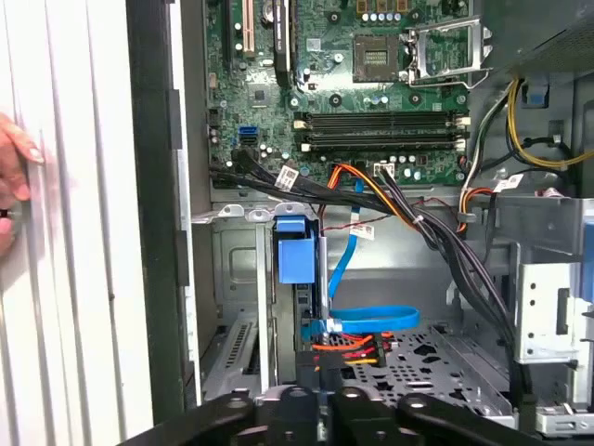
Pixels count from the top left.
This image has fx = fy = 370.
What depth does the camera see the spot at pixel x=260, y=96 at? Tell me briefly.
It's roughly 345 mm from the lens.
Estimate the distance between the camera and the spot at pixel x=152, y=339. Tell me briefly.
I'd say 205 mm.
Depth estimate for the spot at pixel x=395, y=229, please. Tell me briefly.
Roughly 376 mm.
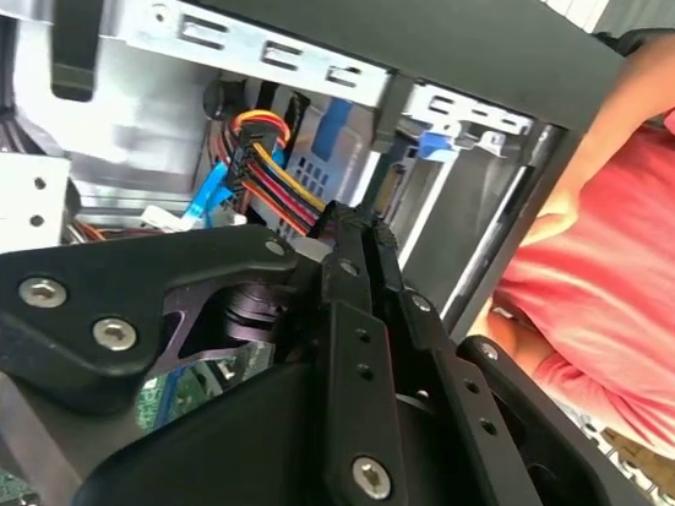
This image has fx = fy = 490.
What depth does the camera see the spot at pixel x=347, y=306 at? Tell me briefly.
It's roughly 98 mm from the lens.
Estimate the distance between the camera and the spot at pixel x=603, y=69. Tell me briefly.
I'd say 215 mm.
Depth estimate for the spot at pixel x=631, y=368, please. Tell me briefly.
Roughly 699 mm.
